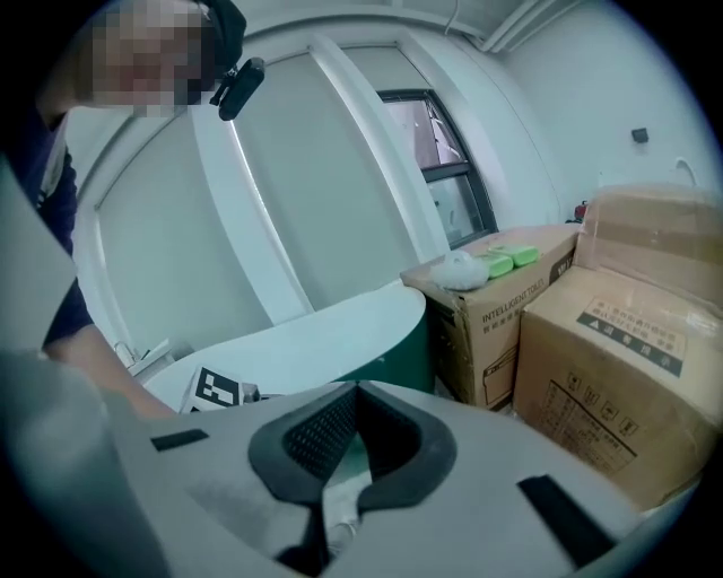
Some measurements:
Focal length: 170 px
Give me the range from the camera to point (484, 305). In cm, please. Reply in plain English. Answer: The distance from the camera to point (484, 305) is 32.1 centimetres.
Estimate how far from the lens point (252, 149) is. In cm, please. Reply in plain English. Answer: The range from the camera to point (252, 149) is 76.2 centimetres.
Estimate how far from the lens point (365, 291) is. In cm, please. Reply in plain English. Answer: The estimated depth of point (365, 291) from the camera is 107.5 centimetres.
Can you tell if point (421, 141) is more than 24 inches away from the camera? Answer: yes
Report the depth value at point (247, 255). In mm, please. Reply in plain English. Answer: Point (247, 255) lies at roughly 772 millimetres from the camera.
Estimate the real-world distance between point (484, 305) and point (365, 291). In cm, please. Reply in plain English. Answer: The distance of point (484, 305) from point (365, 291) is about 79.3 centimetres.
